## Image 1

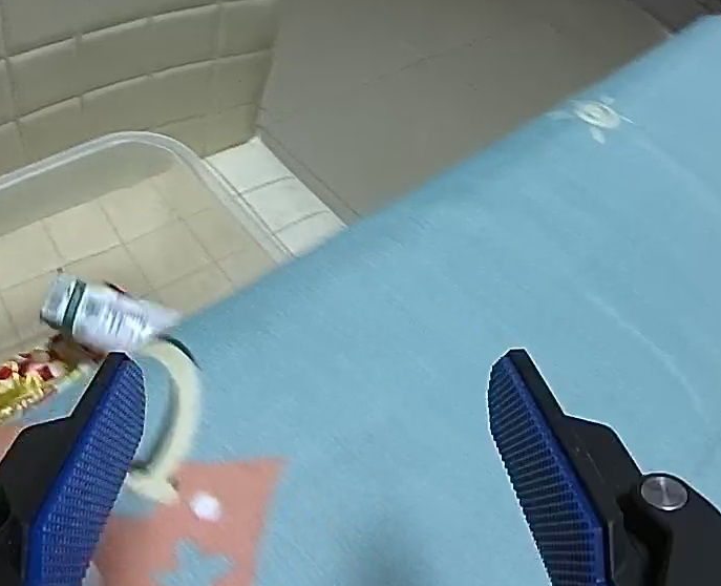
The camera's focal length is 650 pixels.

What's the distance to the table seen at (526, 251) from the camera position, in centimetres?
24.4
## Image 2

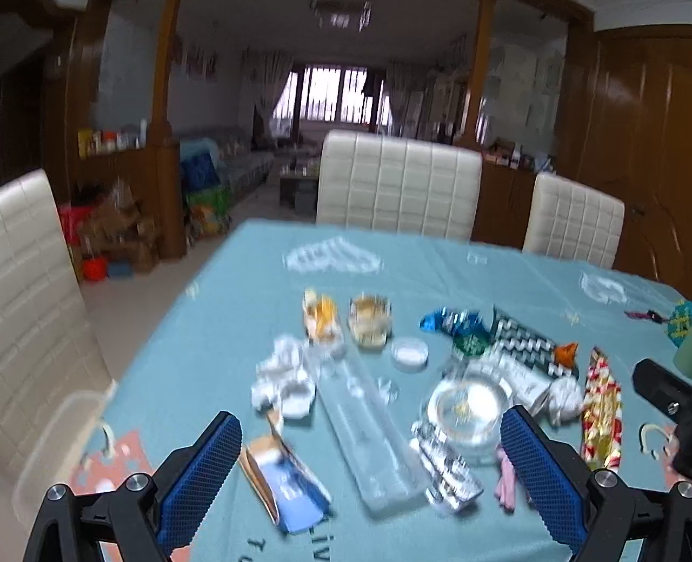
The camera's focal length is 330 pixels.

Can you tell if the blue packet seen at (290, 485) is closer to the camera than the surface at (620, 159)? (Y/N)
Y
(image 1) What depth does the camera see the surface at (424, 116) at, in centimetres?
151.9
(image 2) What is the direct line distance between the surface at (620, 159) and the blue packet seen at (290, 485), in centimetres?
218.5
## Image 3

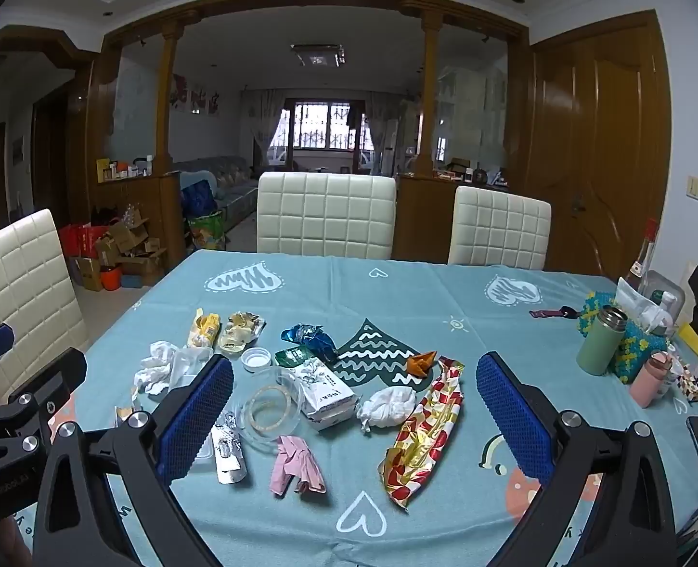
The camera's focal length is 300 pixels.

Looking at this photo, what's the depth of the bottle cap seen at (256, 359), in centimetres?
38.4
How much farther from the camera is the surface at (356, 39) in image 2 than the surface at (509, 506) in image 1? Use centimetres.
391.2
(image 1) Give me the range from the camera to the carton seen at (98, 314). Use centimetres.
44.0
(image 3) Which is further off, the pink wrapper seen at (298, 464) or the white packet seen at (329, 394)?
white packet
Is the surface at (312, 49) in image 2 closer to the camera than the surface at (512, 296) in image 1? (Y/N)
N
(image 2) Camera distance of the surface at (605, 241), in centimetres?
84.7
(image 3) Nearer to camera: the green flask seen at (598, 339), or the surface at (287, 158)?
green flask seen at (598, 339)
